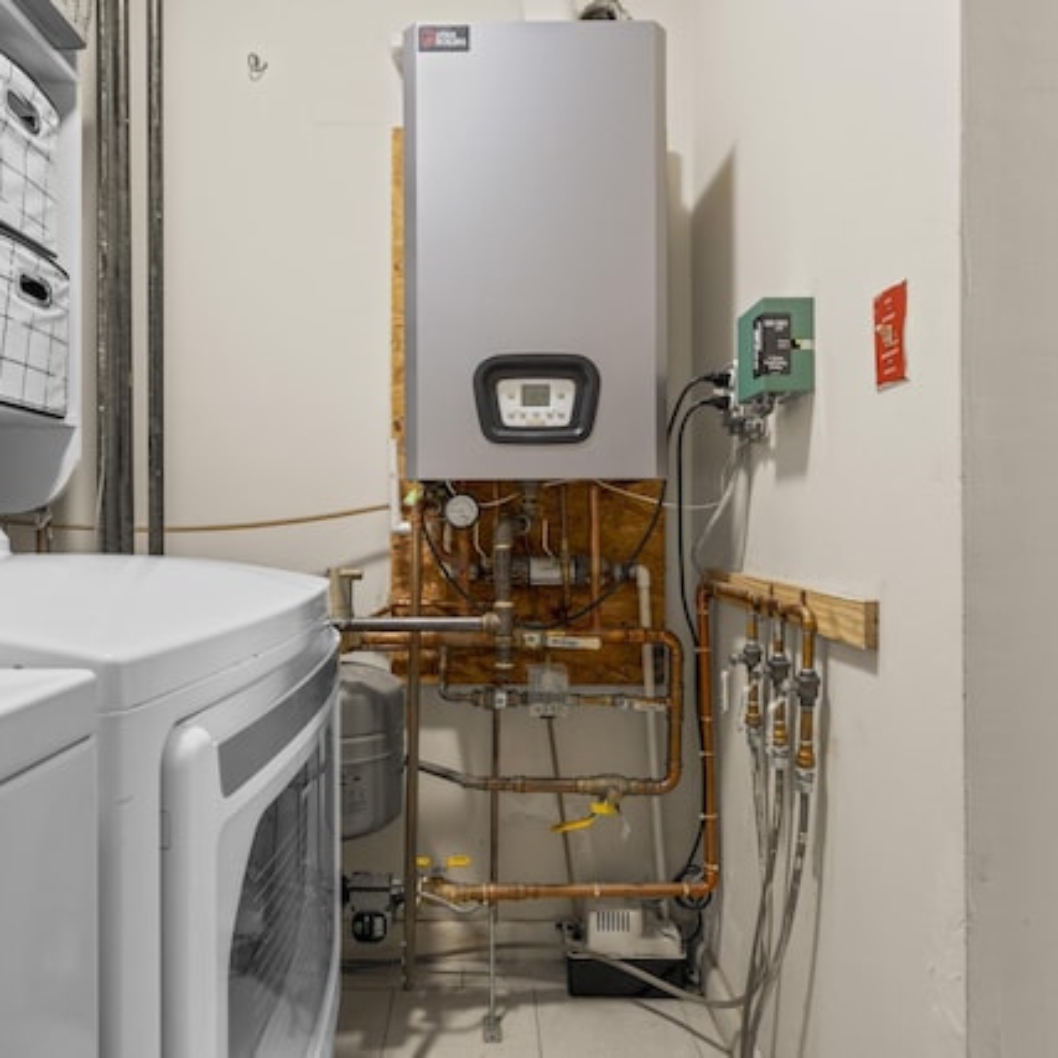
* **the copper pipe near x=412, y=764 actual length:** 0.79 m
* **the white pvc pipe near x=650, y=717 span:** 0.55 m
